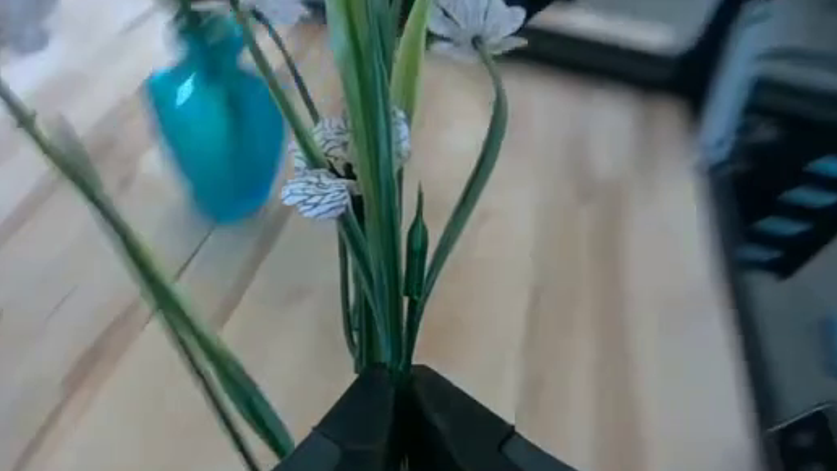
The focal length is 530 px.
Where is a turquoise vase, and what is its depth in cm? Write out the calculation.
Pixel: (214, 109)
Edge pixels: (164, 144), (268, 94)
Span in the image = sqrt((268 - 164)^2 + (144 - 94)^2) = 115 px
Real span: about 7.2 cm
Distance from the camera = focal length * real span / span in the image = 530 * 7.2 / 115 = 33.2 cm
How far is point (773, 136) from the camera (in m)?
0.53
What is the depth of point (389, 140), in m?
0.11
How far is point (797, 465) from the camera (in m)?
0.28
